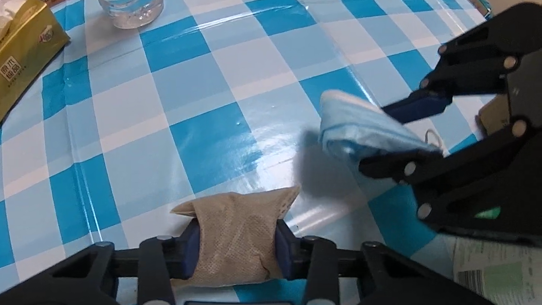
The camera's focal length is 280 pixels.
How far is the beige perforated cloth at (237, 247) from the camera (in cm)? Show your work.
Physical size ≈ 4.8 cm
Opposite edges: (232, 192), (241, 283)
Size in the image = √((241 - 232)² + (283 - 192)²) = 91 px
Distance = focal length × physical size / size in the image = 280 × 4.8 / 91 = 14.8 cm
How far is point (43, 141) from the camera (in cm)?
19.4
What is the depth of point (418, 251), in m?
0.172
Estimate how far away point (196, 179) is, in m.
0.188
